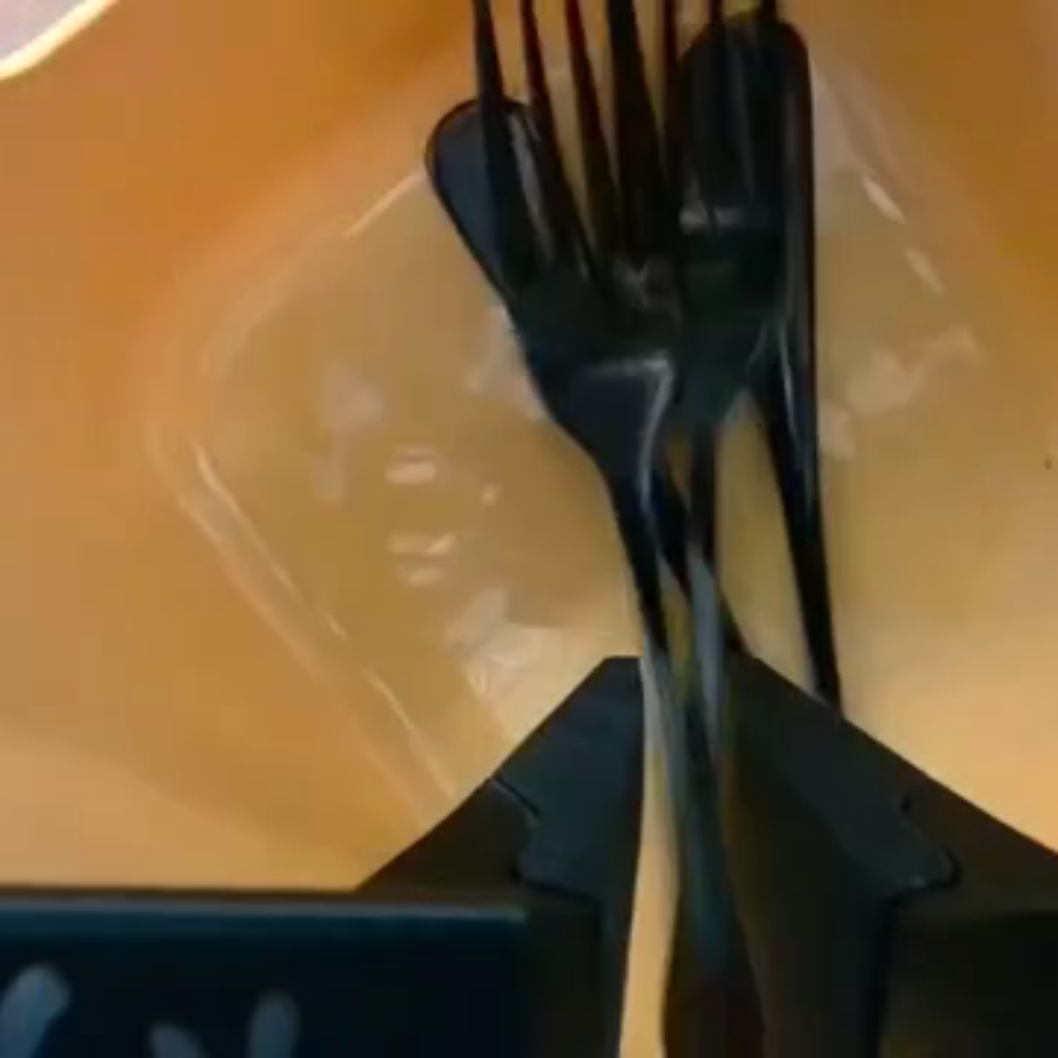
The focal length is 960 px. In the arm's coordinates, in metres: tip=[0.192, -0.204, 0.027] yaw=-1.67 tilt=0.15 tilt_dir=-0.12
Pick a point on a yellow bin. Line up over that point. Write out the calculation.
Yellow bin: at (142, 568)
Spot straight below the gripper: (672, 626)
Error right in the picture ≈ -0.081 m
Error up in the picture ≈ 0.008 m
Picture right, in the arm's axes = (cos(yaw), sin(yaw)) = (cos(-1.67), sin(-1.67)) = (-0.099, -0.995)
Picture up, in the arm's axes = (-sin(yaw), cos(yaw)) = (0.995, -0.099)
Move = error right × picture right + error up × picture up = -0.081 × (-0.099, -0.995) + 0.008 × (0.995, -0.099) = (0.016, 0.080) m
Target = tip + move = (0.192, -0.204) + (0.016, 0.080) = (0.208, -0.124) m
Length of the move = √(0.016² + 0.080²) = 0.082 m
Already lined up (within 0.02 m)? 0.082 ≥ 0.02, so no
